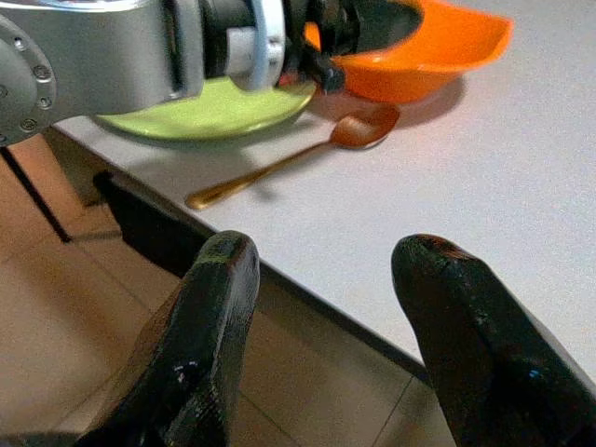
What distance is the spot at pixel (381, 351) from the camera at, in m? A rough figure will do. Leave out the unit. 0.19
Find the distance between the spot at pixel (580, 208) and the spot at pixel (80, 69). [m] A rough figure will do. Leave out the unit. 0.29
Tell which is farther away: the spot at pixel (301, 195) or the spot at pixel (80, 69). spot at pixel (301, 195)
